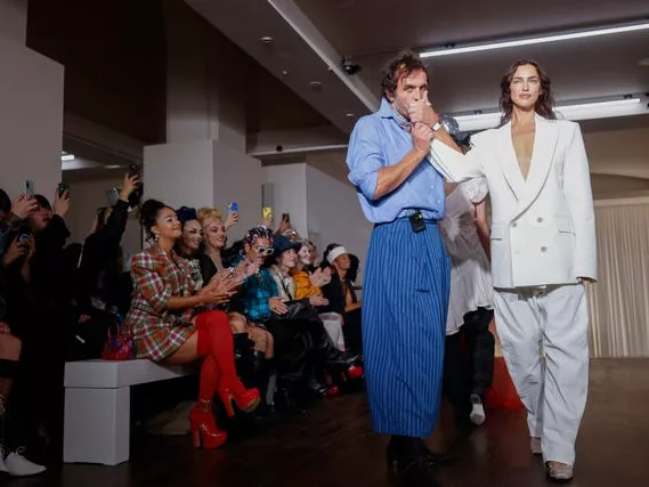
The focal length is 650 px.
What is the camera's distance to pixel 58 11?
18.0ft

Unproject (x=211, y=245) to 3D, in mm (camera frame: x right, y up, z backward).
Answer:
(-673, -14, -3859)

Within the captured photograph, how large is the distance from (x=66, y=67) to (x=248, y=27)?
2.91m

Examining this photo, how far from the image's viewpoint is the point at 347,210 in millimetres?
7963

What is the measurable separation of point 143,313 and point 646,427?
244 cm

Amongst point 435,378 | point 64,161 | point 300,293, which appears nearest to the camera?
point 435,378

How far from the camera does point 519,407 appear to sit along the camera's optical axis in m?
3.88

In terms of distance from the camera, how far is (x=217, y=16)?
14.5ft

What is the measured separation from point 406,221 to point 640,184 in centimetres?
960

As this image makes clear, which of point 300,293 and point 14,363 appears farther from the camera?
point 300,293

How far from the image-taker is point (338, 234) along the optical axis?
756cm

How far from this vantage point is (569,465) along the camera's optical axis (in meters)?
2.10

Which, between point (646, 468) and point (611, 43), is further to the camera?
point (611, 43)

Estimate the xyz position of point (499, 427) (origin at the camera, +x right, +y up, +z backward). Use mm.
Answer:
(860, -905, -3201)

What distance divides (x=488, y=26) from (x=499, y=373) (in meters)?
2.77

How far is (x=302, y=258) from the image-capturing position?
4.97 meters

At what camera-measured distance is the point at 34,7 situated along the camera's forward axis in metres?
5.40

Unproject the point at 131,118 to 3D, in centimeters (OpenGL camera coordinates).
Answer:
(-243, 158, -816)

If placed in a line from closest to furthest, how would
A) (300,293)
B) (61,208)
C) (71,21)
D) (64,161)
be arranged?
(61,208) < (300,293) < (71,21) < (64,161)

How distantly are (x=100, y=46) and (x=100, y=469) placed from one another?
4.74 metres

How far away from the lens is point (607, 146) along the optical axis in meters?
8.88

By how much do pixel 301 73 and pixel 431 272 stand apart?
12.4ft

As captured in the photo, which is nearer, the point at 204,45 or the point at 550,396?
the point at 550,396
